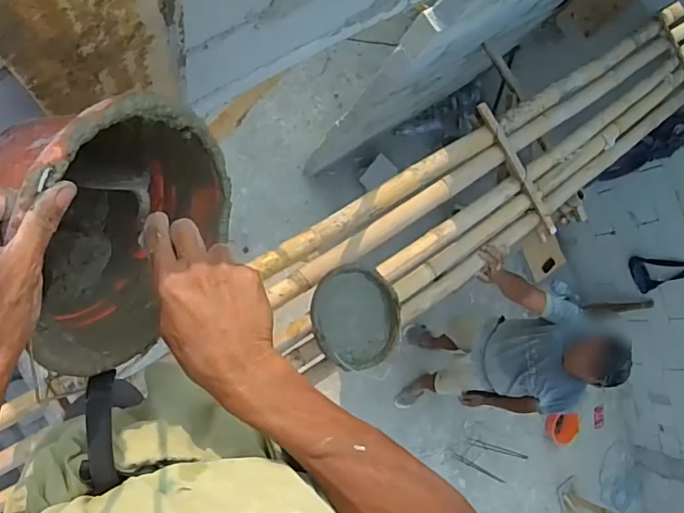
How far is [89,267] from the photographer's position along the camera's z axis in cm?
51.4

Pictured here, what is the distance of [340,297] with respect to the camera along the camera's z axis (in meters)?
1.336

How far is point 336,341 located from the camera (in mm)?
1330

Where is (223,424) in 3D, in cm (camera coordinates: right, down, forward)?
(-10.5, 15.5, 48.7)

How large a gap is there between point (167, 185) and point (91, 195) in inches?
3.37

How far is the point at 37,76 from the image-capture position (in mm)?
419

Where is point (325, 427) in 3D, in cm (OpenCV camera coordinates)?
(-0.9, 12.4, 39.6)

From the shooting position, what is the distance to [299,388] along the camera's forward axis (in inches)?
15.72

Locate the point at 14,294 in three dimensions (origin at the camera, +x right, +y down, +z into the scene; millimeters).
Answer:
(-203, 22, 303)

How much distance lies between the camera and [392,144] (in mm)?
3239

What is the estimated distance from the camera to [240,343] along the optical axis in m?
0.395

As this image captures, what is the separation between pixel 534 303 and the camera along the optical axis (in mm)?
1851

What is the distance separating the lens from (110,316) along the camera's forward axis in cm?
49.6
